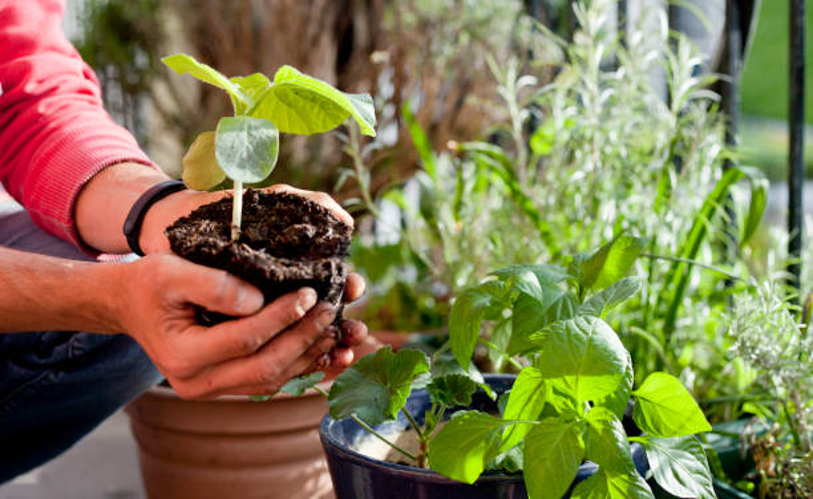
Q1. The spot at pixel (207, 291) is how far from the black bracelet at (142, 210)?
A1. The black bracelet at (142, 210) and the spot at pixel (207, 291) are 0.189m apart.

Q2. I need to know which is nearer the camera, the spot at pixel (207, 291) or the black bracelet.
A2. Between the spot at pixel (207, 291) and the black bracelet, the lens is nearest to the spot at pixel (207, 291).

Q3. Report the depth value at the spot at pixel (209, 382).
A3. Seen from the camera, the spot at pixel (209, 382) lies at a depth of 0.614m.

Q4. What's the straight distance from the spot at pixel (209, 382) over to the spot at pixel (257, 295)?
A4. The actual distance between the spot at pixel (209, 382) and the spot at pixel (257, 295) is close to 0.072m.

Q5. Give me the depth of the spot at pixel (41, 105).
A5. The depth at the spot at pixel (41, 105) is 0.863m.

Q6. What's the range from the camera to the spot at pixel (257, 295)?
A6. From the viewpoint of this photo, the spot at pixel (257, 295) is 0.579m away.

